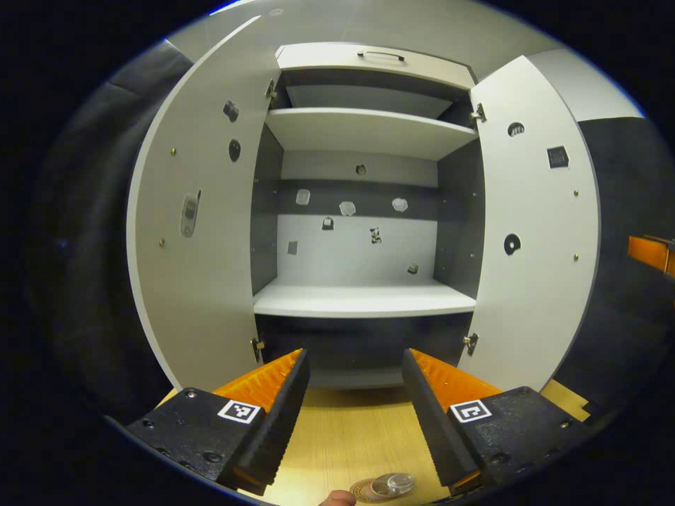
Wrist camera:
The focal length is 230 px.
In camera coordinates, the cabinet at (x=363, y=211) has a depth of 62.7 centimetres.
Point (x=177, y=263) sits 18.1 centimetres from the camera.
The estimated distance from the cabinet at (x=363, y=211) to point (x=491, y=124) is 43.1 centimetres.
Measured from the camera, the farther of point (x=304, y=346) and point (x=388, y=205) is point (x=388, y=205).
